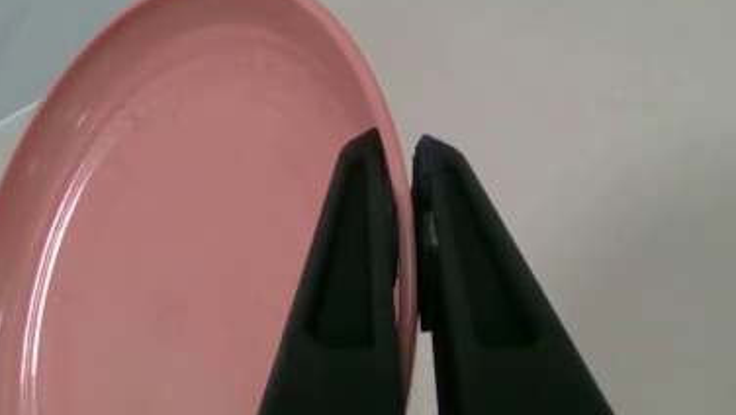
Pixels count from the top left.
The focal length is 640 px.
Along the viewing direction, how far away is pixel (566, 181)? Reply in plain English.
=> About 13.3 inches.
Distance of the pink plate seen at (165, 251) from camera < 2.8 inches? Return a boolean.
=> False
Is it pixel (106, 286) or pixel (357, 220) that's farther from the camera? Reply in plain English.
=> The more distant is pixel (106, 286).
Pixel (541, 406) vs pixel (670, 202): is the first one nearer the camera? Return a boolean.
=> True
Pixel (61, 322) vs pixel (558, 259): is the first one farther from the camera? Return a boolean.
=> False
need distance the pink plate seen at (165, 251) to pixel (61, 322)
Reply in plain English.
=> I get 1.6 inches.
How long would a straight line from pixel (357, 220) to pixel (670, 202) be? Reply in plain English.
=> About 9.8 inches.
